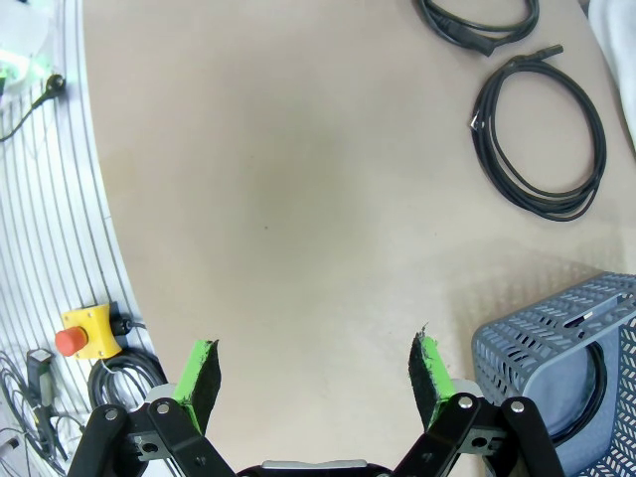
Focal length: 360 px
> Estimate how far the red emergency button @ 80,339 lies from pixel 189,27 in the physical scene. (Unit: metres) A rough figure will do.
0.42 m
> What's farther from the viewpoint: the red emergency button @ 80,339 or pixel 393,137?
the red emergency button @ 80,339
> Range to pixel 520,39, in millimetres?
291 mm
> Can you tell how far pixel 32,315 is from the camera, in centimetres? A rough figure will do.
49 cm
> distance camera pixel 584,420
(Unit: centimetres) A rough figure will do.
31 cm
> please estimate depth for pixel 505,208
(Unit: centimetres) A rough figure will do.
31 cm
